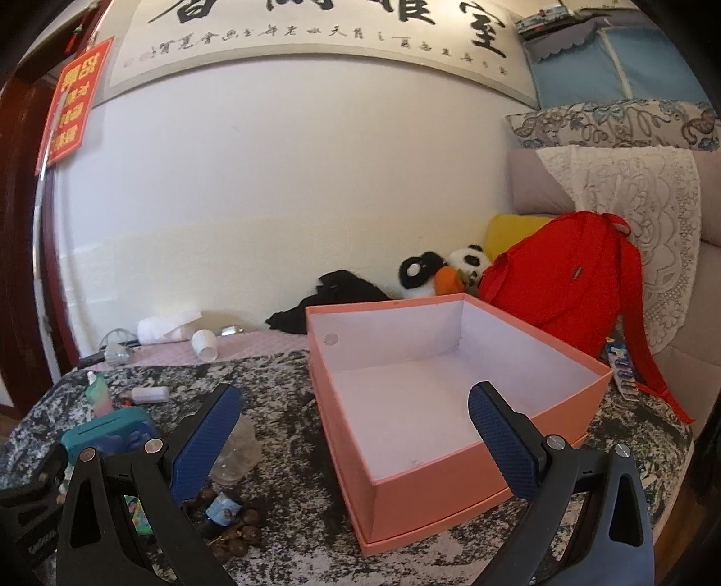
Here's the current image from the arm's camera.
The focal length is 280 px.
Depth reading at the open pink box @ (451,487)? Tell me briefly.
15.8 cm or so.
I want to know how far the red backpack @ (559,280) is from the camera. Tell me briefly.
43.8 cm.
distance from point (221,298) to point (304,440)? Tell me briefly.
Somewhere around 52.9 cm.
